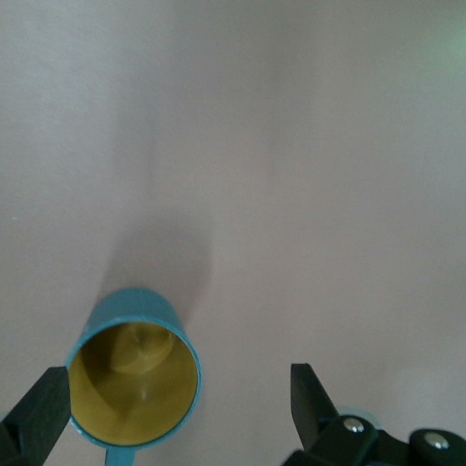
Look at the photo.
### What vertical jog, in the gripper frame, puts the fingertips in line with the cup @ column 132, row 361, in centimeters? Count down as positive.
5.3

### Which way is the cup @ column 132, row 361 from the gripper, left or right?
left

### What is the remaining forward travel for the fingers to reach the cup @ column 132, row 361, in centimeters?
12.2

